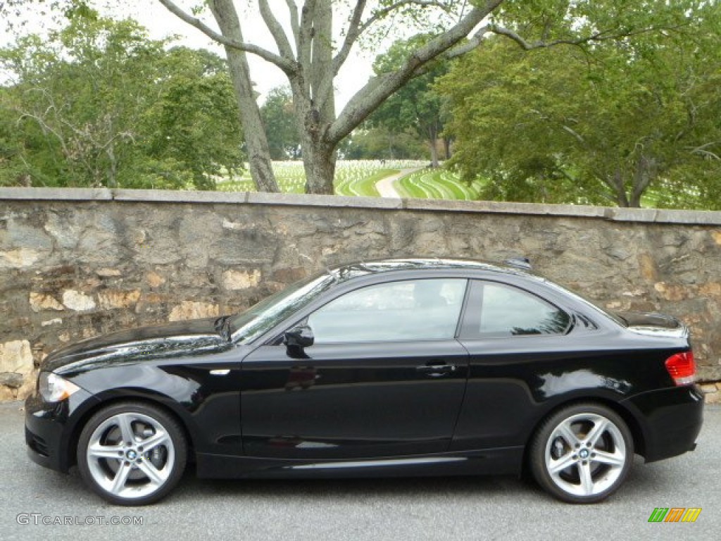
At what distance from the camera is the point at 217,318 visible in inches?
245

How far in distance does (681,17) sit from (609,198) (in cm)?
2118

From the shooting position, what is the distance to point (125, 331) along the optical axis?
19.6 feet

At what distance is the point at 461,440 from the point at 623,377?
1026mm

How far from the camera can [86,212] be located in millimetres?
7848

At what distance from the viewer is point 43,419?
505 cm

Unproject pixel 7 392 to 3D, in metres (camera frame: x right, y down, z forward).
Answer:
(-2.99, 1.03, 7.59)

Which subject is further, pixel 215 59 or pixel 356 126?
pixel 215 59

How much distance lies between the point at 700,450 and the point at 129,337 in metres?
4.04

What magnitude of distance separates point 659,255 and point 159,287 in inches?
183

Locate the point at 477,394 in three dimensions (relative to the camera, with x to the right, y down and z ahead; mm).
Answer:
(672, 708, 5141)

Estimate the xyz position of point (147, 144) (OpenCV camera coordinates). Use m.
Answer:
(-10.13, -6.01, 42.69)

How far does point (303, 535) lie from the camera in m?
4.61

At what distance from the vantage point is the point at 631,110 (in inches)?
1168

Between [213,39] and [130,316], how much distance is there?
7400 mm

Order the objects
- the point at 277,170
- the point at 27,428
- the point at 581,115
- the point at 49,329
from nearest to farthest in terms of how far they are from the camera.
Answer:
the point at 27,428 → the point at 49,329 → the point at 581,115 → the point at 277,170

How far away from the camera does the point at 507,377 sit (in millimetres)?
5164

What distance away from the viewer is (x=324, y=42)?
15906 mm

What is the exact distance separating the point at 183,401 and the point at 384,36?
486 inches

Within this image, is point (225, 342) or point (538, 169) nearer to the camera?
point (225, 342)

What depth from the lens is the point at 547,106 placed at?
30.1m

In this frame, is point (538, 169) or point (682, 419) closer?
point (682, 419)

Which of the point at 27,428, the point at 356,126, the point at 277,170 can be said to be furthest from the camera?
the point at 277,170
